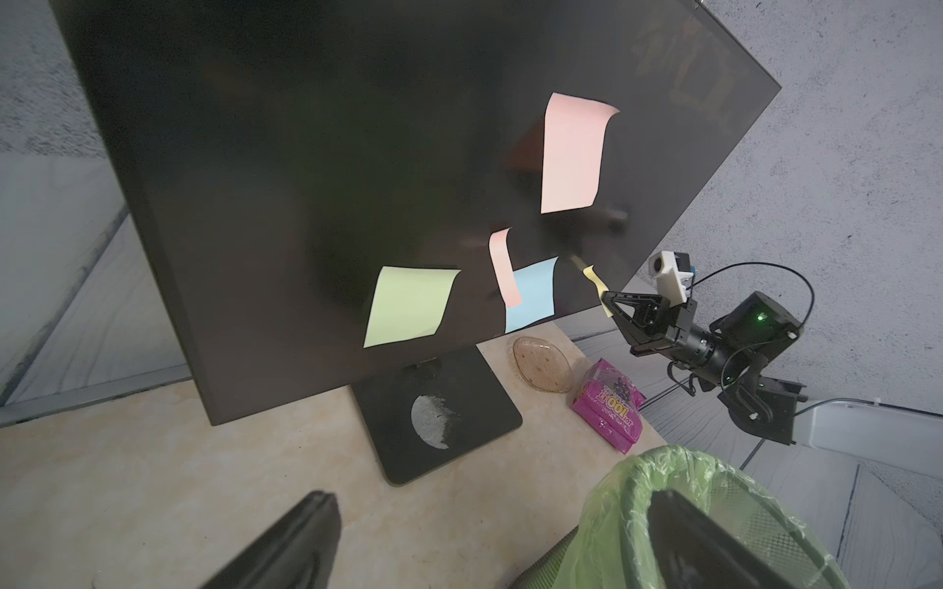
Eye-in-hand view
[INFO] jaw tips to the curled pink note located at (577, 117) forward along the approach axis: 22.6 cm
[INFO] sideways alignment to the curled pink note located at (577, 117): Right 7.6 cm
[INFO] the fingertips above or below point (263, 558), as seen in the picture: Above
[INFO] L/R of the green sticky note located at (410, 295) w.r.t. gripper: Left
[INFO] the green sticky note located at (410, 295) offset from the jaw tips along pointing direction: 19.9 cm
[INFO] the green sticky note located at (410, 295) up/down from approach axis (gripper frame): Down 3.6 cm
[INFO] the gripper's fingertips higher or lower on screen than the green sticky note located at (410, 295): Lower
